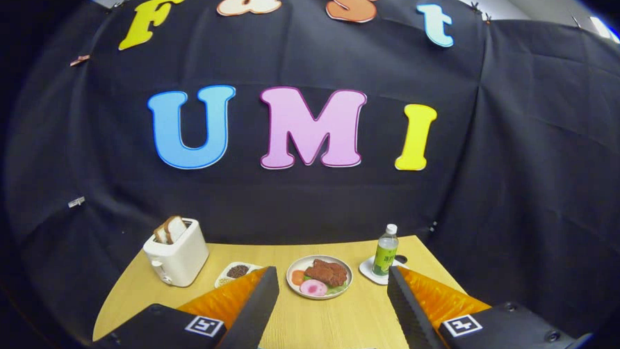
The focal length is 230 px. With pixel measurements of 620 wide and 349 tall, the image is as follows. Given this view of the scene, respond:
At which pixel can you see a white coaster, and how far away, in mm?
(368, 272), 647 mm

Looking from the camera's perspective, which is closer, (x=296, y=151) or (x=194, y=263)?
(x=194, y=263)

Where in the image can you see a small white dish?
(235,272)

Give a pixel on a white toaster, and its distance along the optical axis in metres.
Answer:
(177,254), 0.530 metres

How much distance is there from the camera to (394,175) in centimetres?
90.2

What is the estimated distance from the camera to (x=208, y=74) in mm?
668

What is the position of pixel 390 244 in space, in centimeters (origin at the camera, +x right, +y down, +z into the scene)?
(22.2, 22.4, 58.0)

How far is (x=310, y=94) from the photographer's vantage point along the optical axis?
2.454 feet

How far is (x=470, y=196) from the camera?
91.5 centimetres

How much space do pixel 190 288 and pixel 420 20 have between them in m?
1.43

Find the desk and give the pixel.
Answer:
[311,333]

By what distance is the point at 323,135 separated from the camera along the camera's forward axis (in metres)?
0.81

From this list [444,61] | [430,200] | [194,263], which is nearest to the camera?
[194,263]

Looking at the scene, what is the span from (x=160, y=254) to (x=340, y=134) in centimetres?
74.2

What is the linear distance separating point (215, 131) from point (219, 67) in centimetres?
25.8

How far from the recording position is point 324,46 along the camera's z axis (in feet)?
2.27

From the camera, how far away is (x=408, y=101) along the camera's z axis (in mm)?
801

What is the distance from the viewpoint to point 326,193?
88.2 centimetres

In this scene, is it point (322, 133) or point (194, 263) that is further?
point (322, 133)

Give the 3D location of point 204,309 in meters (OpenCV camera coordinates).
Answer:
(-0.056, 0.075, 0.085)

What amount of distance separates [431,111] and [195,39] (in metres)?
1.00
